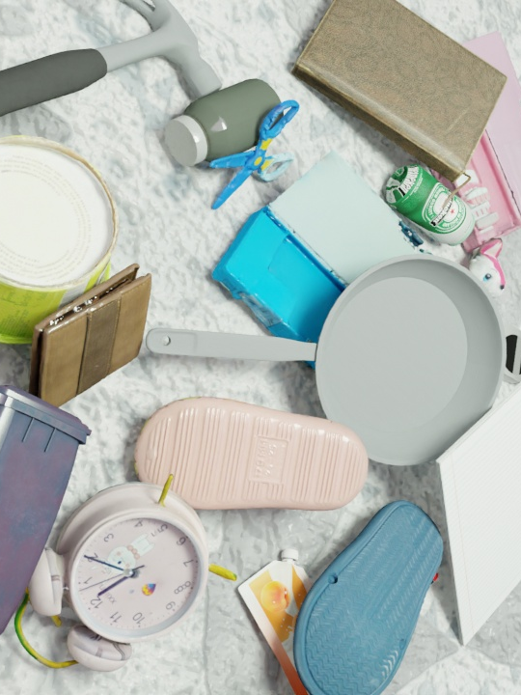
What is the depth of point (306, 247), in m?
0.84
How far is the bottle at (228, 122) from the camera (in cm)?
81.7
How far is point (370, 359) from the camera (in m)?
0.78
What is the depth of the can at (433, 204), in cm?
96.9
